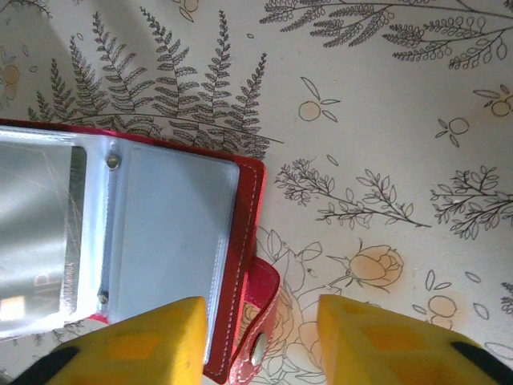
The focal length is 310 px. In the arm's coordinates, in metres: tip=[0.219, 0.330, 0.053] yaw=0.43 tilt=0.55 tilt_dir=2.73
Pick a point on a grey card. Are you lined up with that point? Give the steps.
Grey card: at (35, 241)
Spot straight below the gripper: (298, 273)
Offset right in the image ≈ -0.103 m
Offset up in the image ≈ 0.015 m
Image right, in the arm's axes = (cos(yaw), sin(yaw)) = (cos(0.43), sin(0.43)) = (0.909, 0.417)
Image up, in the arm's axes = (-sin(yaw), cos(yaw)) = (-0.417, 0.909)
Move = offset right × image right + offset up × image up = -0.103 × (0.909, 0.417) + 0.015 × (-0.417, 0.909) = (-0.100, -0.029) m
Target = tip + move = (0.219, 0.330) + (-0.100, -0.029) = (0.119, 0.301) m
Length of the move = √((-0.100)² + (-0.029)²) = 0.104 m
Lined up (within 0.02 m)? 0.104 ≥ 0.02, so no
